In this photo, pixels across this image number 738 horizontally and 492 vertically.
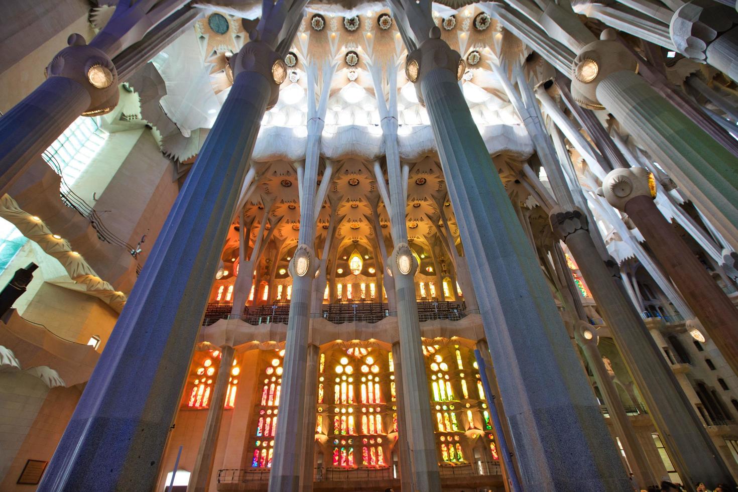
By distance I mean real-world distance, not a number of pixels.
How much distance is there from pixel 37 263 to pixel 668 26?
19.5 meters

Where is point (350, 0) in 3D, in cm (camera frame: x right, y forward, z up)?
(-82, 1581, 1092)

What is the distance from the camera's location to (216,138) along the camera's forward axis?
4.80 meters

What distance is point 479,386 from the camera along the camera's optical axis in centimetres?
1953

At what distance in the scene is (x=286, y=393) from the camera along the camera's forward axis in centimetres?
1004

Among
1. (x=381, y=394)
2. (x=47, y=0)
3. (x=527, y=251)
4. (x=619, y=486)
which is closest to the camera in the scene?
(x=619, y=486)

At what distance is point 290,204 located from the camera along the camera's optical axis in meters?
20.6

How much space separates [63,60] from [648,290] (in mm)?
30129

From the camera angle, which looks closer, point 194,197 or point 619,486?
point 619,486

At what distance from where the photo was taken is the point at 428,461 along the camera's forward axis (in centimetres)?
955

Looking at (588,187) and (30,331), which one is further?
(588,187)

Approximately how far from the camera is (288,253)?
24656 mm

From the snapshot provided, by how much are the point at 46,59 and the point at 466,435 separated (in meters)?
22.0

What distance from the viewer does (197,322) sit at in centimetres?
359

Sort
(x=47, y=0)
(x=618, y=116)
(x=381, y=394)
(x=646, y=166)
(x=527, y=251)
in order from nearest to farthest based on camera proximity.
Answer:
1. (x=527, y=251)
2. (x=618, y=116)
3. (x=47, y=0)
4. (x=646, y=166)
5. (x=381, y=394)

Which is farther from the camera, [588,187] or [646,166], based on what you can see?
[588,187]

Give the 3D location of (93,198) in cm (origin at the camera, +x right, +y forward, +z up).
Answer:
(-990, 1274, 170)

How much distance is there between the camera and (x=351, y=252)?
25281 millimetres

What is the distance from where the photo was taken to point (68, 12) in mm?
10180

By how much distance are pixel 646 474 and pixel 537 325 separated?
13.0 meters

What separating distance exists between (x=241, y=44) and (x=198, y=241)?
15840 millimetres

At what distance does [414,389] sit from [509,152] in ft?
39.1

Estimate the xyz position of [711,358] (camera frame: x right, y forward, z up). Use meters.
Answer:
(19.14, 19.86, -6.28)
